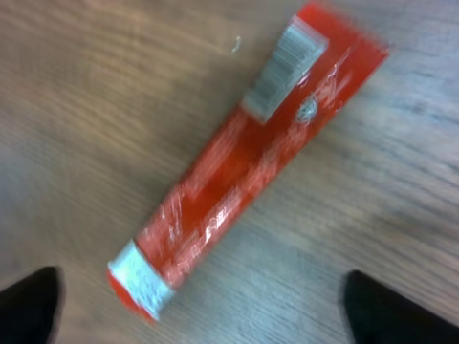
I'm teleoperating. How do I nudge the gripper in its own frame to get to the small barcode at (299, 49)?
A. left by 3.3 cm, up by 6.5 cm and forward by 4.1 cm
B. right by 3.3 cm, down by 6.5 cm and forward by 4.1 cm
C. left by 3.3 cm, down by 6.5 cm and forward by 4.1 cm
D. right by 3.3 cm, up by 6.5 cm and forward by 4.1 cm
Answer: D
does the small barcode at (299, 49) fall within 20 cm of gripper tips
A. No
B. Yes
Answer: B
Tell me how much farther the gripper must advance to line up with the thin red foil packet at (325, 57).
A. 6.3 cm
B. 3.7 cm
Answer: B
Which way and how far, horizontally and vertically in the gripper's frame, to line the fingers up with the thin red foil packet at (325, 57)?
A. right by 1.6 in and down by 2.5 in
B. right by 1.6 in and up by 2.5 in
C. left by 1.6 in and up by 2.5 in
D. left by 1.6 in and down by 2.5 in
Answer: B
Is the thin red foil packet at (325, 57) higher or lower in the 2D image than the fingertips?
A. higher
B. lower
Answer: A
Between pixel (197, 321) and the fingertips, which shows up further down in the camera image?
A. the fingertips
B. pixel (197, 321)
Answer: B
